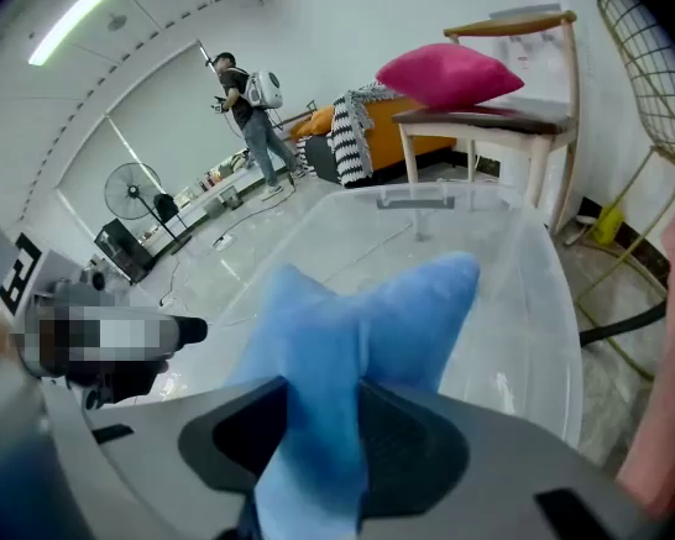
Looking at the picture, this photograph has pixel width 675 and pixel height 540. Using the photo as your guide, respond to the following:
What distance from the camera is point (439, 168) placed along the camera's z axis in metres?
1.06

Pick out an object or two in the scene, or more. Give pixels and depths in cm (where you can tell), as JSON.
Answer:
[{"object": "wooden chair", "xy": [516, 121]}, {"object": "striped sofa", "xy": [345, 126], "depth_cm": 76.2}]

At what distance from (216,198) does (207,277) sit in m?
1.97

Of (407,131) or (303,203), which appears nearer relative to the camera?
(407,131)

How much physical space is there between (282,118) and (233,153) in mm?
917

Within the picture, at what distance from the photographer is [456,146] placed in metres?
0.96

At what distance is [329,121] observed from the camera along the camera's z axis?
1.06 meters

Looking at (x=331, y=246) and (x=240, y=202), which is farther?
(x=240, y=202)

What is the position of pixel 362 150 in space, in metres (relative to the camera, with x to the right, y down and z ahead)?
(0.124, -0.567, 0.814)

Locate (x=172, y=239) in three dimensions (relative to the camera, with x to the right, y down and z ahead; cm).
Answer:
(-274.6, -58.4, 248.1)

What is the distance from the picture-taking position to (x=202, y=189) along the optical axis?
241.7cm

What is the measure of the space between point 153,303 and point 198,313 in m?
0.93

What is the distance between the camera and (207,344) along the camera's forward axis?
0.769 ft

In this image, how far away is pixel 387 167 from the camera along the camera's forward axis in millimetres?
921

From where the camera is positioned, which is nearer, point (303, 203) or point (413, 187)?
point (413, 187)

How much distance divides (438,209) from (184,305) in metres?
1.32

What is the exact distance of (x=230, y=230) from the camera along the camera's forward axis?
1594 millimetres

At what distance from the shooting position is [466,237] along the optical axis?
0.36 m
